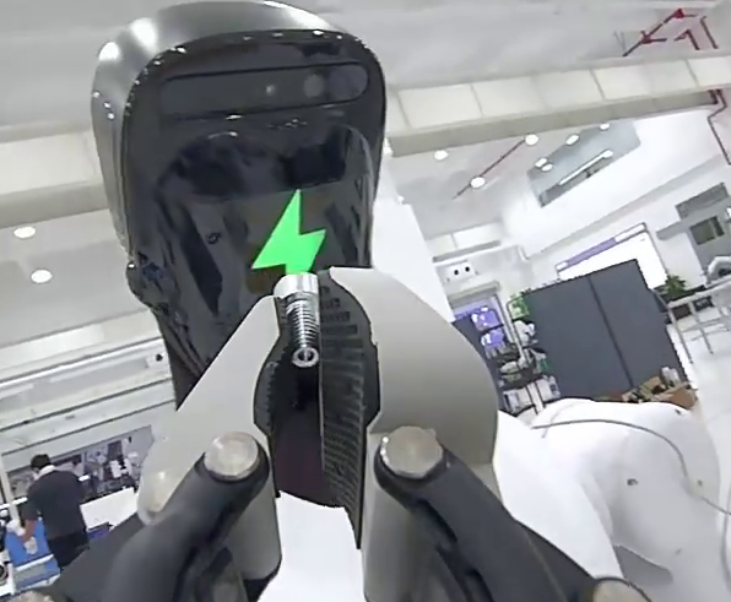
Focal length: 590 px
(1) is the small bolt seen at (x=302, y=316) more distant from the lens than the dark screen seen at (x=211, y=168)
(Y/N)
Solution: N
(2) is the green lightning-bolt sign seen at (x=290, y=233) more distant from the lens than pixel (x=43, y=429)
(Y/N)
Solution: N
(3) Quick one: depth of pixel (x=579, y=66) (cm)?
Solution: 750.8 centimeters
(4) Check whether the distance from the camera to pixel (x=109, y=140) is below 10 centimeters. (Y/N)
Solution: N
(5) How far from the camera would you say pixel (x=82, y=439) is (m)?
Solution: 6.020 meters
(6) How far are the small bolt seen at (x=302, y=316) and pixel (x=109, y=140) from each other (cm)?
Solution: 22.8 centimeters
